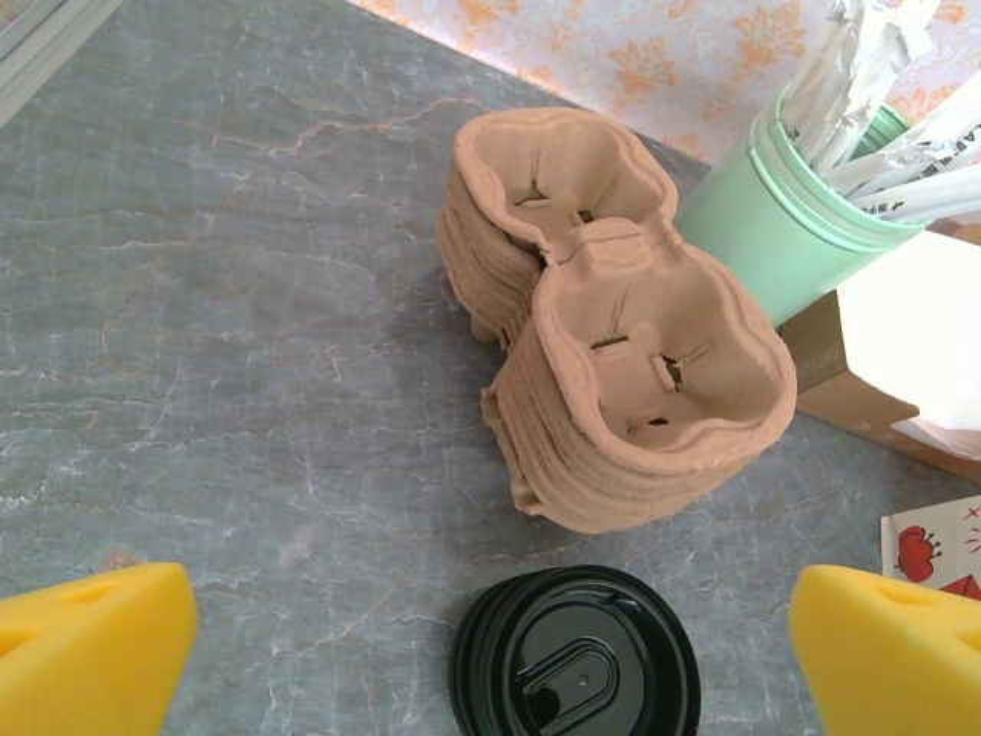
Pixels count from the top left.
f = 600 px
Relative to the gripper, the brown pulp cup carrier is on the right.
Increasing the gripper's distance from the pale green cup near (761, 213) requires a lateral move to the left.
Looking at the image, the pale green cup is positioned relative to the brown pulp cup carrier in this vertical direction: up.
